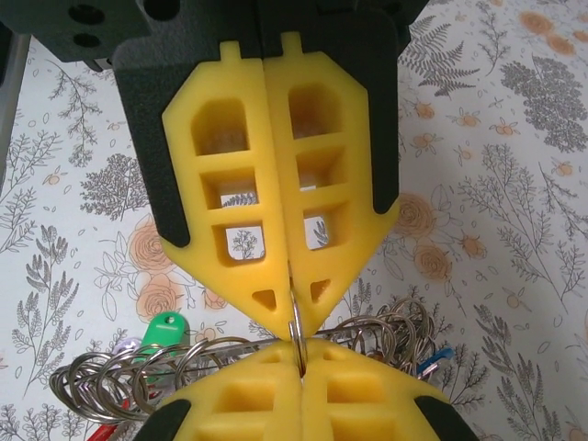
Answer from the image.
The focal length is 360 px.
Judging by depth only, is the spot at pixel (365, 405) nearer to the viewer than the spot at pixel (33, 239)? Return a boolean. true
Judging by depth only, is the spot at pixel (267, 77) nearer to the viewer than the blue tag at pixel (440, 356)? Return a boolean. true
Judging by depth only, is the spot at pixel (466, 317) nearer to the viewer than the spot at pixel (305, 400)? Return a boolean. false
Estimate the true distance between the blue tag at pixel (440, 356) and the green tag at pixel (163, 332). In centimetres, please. 18.1cm
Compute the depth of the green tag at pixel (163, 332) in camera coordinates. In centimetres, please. 22.3cm
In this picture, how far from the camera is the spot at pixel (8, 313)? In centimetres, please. 22.9cm
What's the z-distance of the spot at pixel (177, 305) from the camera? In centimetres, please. 24.1cm
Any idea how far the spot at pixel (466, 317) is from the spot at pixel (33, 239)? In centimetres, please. 31.3cm
